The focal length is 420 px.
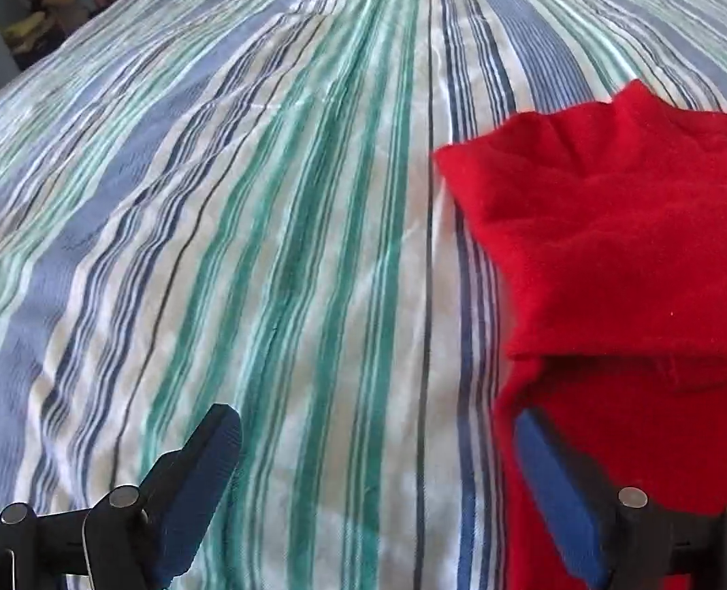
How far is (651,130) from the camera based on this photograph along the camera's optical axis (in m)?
0.200

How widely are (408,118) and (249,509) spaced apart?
0.222m

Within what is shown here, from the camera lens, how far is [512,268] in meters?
0.154

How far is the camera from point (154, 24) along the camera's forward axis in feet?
1.896

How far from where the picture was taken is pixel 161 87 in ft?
1.094

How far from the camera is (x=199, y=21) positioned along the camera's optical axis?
0.510 m

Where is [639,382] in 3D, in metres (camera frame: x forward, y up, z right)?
(0.124, -0.032, 0.099)

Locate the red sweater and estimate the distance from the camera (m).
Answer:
(674, 257), 0.151 m

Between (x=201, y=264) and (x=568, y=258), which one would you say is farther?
(x=201, y=264)

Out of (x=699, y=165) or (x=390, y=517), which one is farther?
(x=699, y=165)

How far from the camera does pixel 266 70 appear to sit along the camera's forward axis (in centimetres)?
31.0

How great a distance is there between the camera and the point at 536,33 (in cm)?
30.7

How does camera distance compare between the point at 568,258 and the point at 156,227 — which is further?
the point at 156,227

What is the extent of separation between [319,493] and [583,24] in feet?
1.551

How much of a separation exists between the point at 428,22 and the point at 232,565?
0.436m

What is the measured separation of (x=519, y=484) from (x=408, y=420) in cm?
4.3

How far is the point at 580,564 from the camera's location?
0.200 ft

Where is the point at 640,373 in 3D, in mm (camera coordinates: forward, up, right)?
(126, -29, 101)
